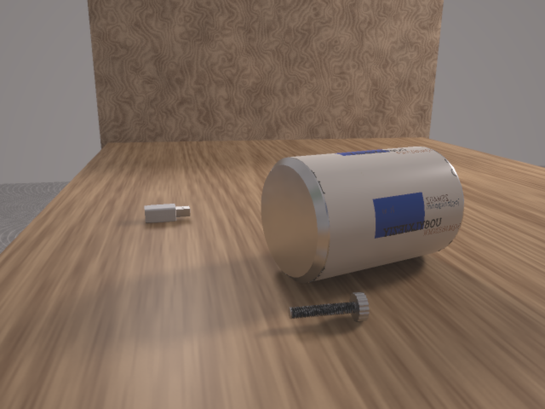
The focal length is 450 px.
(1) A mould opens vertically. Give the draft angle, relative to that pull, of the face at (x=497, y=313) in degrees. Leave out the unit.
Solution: 90
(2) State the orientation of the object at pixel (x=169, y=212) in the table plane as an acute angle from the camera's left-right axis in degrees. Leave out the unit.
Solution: 16
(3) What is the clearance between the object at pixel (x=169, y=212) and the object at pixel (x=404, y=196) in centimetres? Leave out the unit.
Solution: 11
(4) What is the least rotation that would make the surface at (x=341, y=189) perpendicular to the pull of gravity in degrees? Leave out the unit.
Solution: 49
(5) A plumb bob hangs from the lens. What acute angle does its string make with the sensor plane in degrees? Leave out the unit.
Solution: 16
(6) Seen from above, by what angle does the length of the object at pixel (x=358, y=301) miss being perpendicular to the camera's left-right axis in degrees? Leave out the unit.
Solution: 79
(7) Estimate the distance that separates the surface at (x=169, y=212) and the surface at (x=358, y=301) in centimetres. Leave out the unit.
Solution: 20
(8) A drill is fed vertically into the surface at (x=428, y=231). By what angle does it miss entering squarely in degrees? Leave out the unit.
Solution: 79
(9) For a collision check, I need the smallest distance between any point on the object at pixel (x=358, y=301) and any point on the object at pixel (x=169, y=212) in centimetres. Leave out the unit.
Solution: 18
